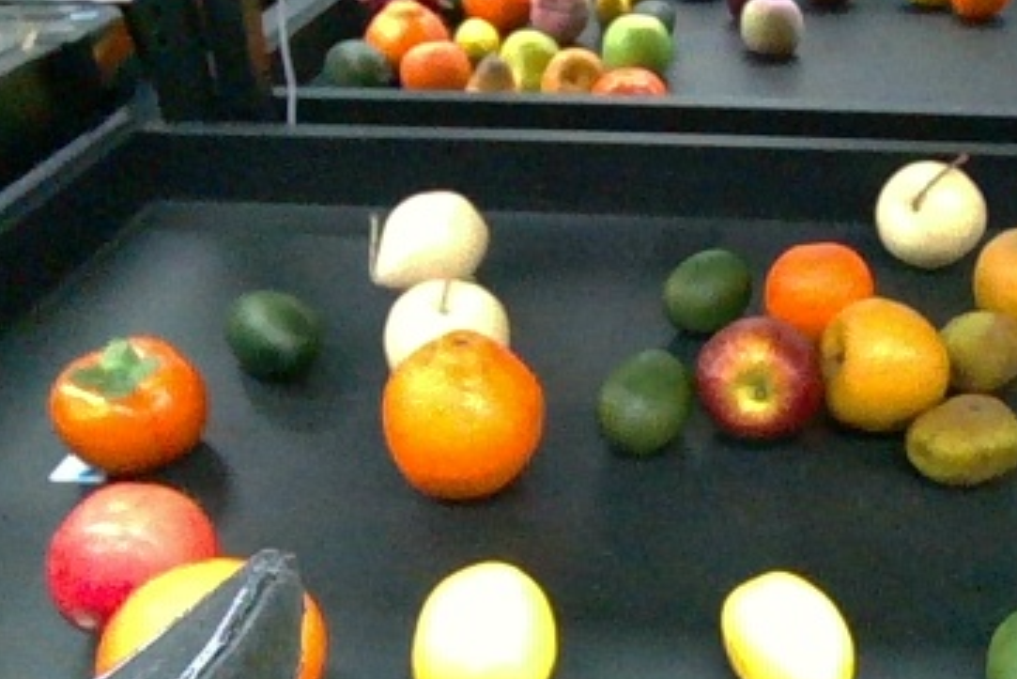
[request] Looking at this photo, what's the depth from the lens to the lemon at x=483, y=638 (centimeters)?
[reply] Roughly 53.2 centimeters from the viewpoint.
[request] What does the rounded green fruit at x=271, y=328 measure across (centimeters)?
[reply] Close to 6.6 centimeters.
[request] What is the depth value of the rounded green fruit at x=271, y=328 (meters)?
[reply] It's about 0.789 meters away.
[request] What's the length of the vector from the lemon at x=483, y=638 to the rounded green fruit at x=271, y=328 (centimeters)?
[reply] Approximately 35.3 centimeters.
